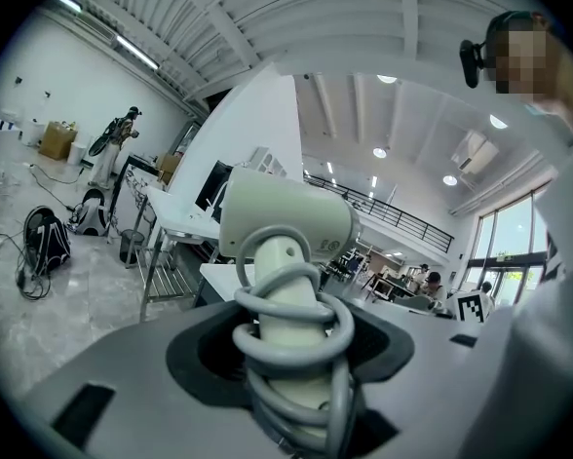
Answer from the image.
Prompt: Quick one: depth of pixel <175, 152>? I need it in m. No need to be exact.
Response: Roughly 2.2m

Prompt: Which is farther from the spot the photo was taken from, pixel <174, 111> or pixel <345, 235>?
Response: Pixel <174, 111>

Prompt: Could you estimate how much farther pixel <311, 135> is from the camera than pixel <257, 168>? I need it in m. No need to be exact.
Response: Roughly 4.7m

Prompt: How far from the camera would you say pixel <286, 153> is? I need it in m. No need to be exact.
Response: Roughly 3.5m

Prompt: Tell me the distance from the viewpoint to pixel <323, 145>. I need it in m. No need to be exact.
Response: Roughly 7.5m

Prompt: Let me check the distance from pixel <311, 135> to pixel <323, 145>. I need it in m. No need to be exact.
Response: Roughly 0.9m

Prompt: What's the 3D distance pixel <345, 235> to pixel <257, 168>? I need it in m. No need to be exact.
Response: Roughly 2.9m

